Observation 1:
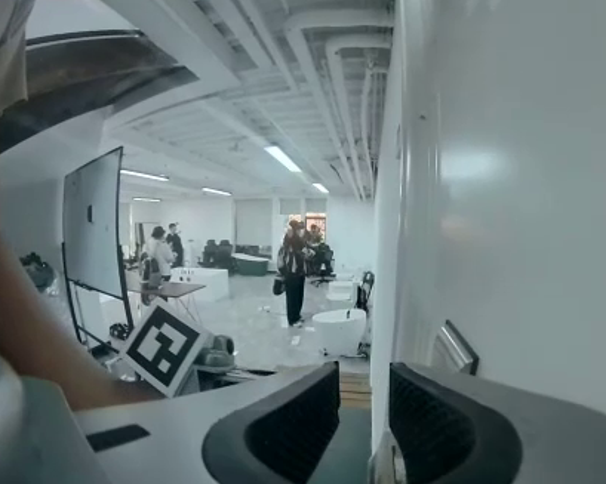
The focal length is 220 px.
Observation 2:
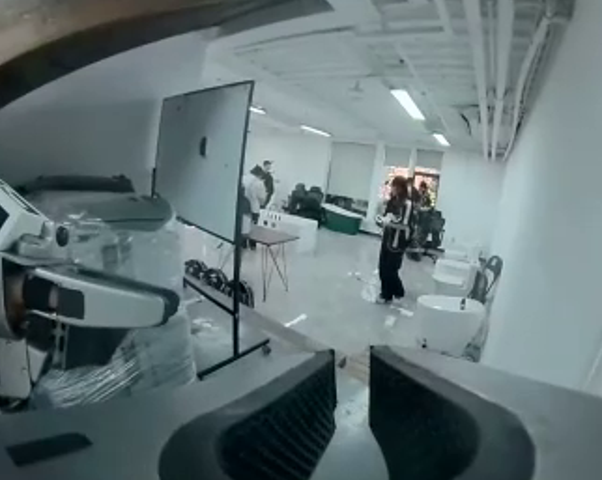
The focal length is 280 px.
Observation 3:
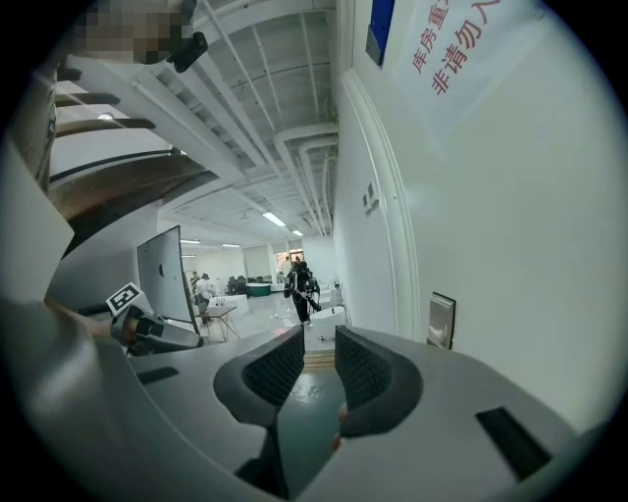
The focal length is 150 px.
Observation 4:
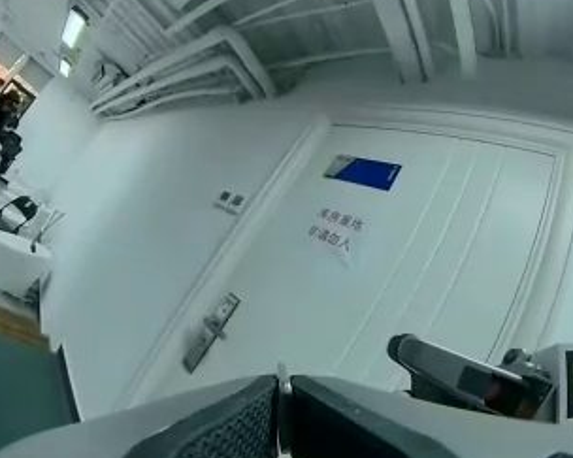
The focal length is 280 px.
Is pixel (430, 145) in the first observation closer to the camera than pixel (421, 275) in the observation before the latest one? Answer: Yes.
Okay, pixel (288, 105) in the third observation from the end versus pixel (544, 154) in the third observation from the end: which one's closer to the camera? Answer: Pixel (544, 154) in the third observation from the end.
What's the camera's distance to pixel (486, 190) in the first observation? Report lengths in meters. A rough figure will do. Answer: 0.12 m.
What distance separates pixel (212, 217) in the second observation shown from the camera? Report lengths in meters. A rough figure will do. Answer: 1.71 m.
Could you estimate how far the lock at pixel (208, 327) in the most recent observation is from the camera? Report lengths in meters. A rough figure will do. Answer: 1.02 m.
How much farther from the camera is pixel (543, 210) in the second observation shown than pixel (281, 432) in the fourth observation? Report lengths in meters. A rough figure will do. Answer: 1.10 m.
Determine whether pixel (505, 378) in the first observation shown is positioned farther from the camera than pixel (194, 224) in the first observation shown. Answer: No.
